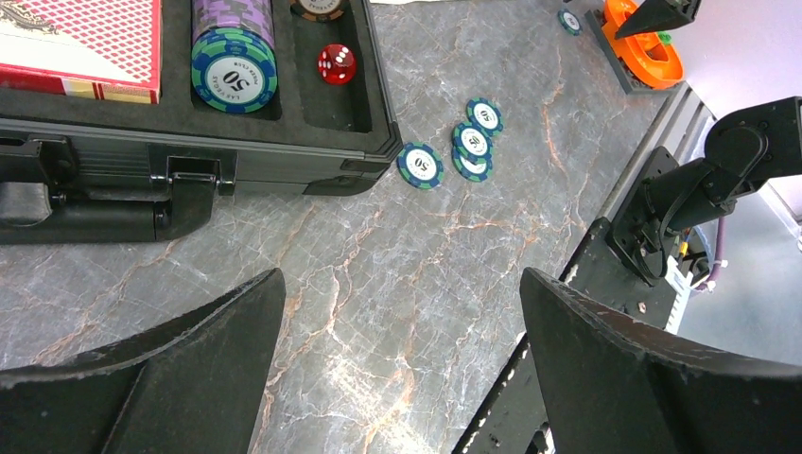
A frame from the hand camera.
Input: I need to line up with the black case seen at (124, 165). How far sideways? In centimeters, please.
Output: left: 12
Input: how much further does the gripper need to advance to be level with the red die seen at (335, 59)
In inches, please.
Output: 6
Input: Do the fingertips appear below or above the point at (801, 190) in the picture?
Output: below
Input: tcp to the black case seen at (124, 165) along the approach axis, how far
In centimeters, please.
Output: 6
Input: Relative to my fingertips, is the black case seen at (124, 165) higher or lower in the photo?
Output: higher
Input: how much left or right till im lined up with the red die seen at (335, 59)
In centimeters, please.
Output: left: 4
